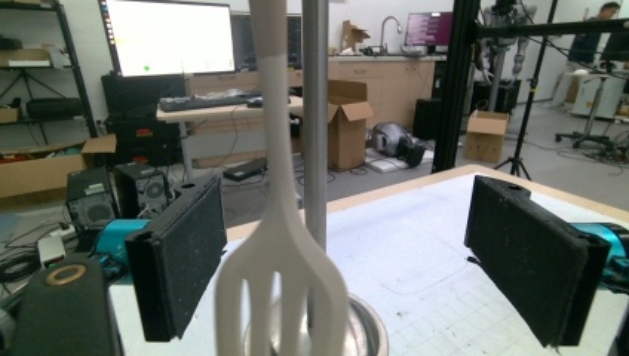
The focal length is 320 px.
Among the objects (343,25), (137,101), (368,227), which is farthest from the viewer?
(343,25)

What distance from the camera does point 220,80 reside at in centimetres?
216.4

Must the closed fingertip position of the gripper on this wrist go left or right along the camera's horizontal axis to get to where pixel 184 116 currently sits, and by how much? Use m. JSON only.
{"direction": "left", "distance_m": 0.617}

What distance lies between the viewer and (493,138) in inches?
106.84

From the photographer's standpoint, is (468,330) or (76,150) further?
(76,150)

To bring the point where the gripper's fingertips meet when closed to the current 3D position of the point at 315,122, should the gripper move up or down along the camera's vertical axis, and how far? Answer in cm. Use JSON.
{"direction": "up", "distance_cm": 5.0}

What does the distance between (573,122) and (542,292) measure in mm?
5077

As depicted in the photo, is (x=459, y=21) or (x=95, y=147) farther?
(x=95, y=147)

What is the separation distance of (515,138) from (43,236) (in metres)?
3.946

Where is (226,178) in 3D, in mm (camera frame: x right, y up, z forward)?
(-666, -7, 2422)

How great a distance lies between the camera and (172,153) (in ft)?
8.772

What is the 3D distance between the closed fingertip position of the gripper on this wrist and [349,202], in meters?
0.567

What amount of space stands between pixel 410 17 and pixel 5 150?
3.922 metres

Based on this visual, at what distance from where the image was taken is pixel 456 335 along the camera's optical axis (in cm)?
33.8

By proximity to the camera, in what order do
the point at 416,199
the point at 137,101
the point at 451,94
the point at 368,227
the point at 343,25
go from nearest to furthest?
the point at 368,227 < the point at 416,199 < the point at 451,94 < the point at 137,101 < the point at 343,25

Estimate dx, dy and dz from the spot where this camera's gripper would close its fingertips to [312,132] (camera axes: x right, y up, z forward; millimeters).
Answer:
(-12, 42, 135)

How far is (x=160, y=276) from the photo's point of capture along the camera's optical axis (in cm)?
6.2

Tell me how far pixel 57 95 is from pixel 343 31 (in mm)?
2585

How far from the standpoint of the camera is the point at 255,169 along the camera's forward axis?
248.5 centimetres

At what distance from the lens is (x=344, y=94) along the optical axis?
2.677m

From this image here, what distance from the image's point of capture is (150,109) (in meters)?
2.609

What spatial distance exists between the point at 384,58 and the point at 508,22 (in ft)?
6.463

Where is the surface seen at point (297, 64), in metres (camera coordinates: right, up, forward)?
(-0.111, 0.721, 2.049)

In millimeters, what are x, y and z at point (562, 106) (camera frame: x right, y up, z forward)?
(3389, 980, 4360)

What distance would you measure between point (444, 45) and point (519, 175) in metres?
2.434

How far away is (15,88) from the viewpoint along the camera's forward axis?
2414 millimetres

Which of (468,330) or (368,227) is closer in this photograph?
(468,330)
